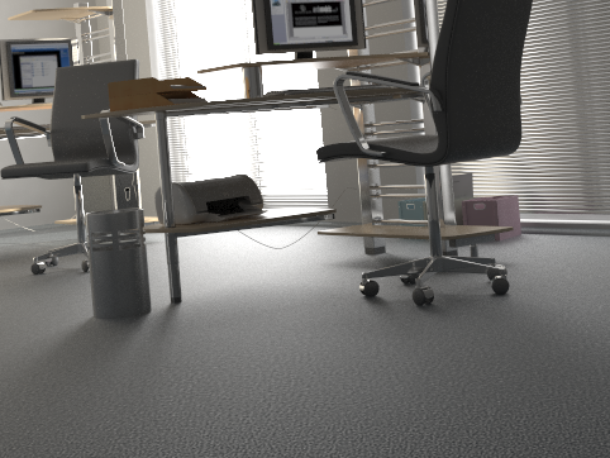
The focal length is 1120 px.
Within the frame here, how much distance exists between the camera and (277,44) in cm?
467

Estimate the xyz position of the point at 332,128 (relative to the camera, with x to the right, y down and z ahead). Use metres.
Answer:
(0.16, -0.60, 6.71)

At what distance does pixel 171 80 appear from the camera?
174 inches

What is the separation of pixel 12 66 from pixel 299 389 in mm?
4727

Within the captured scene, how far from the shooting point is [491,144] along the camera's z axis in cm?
381

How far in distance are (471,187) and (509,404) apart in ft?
11.0

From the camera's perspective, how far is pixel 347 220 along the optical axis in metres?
6.71

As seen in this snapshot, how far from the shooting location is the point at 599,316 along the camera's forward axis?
10.7ft

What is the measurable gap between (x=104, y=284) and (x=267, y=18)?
1.39m

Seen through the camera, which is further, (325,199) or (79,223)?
(325,199)

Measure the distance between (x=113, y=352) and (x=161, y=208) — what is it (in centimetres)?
108

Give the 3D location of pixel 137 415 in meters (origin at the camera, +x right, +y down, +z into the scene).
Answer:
(-0.37, 0.41, 2.54)

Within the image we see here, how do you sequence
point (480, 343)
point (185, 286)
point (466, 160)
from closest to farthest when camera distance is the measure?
point (480, 343) → point (466, 160) → point (185, 286)

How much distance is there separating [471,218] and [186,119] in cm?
325

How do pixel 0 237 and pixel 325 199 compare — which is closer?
pixel 325 199

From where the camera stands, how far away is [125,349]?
3348 millimetres

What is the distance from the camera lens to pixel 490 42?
3.73 metres

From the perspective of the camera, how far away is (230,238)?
6598mm

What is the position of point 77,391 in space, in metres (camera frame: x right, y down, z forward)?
(-0.57, 0.40, 2.84)

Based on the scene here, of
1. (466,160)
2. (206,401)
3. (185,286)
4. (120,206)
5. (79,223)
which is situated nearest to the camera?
(206,401)

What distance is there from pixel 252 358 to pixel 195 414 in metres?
0.57

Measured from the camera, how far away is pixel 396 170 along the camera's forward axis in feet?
20.7

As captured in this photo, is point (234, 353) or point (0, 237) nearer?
point (234, 353)
